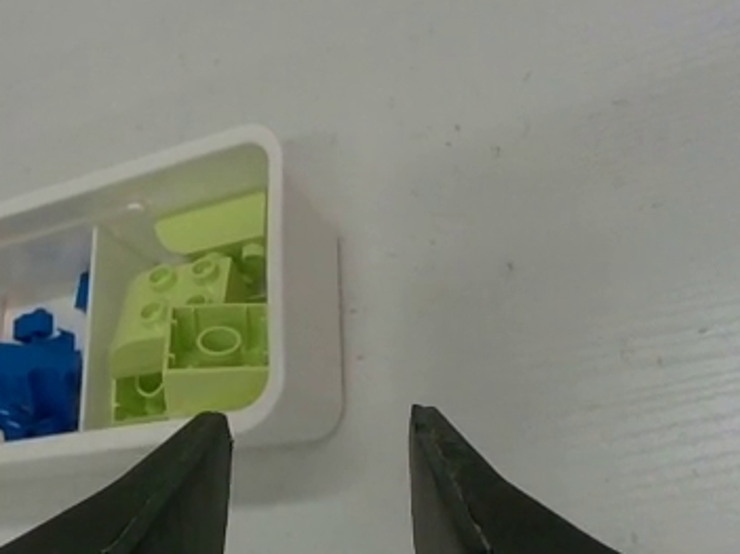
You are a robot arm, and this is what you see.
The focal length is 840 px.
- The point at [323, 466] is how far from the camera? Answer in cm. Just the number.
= 28.4
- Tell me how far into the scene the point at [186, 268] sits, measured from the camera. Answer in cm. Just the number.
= 28.6
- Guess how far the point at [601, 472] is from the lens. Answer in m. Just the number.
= 0.246
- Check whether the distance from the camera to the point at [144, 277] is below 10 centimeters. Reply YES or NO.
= NO
